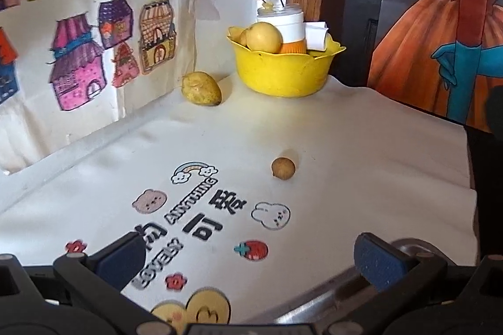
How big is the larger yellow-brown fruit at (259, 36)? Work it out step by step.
True span ≈ 6.5 cm
Opposite edges: (242, 34), (282, 39)
Span in the image = √((282 − 242)² + (39 − 34)²) = 40 px
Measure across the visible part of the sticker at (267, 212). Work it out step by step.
True span ≈ 4.0 cm
Opposite edges: (255, 206), (287, 222)
Span in the image = √((287 − 255)² + (222 − 206)²) = 36 px
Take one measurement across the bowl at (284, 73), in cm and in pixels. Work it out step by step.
True span ≈ 16.8 cm
Opposite edges: (235, 60), (329, 67)
Span in the image = √((329 − 235)² + (67 − 60)²) = 94 px
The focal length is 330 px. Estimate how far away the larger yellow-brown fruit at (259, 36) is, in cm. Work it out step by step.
Depth = focal length × true span ÷ span in the image = 330 × 6.5 ÷ 40 = 53.6 cm
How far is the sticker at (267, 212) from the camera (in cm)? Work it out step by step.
Depth = focal length × true span ÷ span in the image = 330 × 4.0 ÷ 36 = 36.7 cm
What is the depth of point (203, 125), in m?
0.499
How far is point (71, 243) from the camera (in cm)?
28.7
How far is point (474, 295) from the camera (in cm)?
6.2
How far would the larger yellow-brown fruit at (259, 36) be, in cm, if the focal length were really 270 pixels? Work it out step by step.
Depth = focal length × true span ÷ span in the image = 270 × 6.5 ÷ 40 = 43.9 cm
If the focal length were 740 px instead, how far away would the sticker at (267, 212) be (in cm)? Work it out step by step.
Depth = focal length × true span ÷ span in the image = 740 × 4.0 ÷ 36 = 82.2 cm
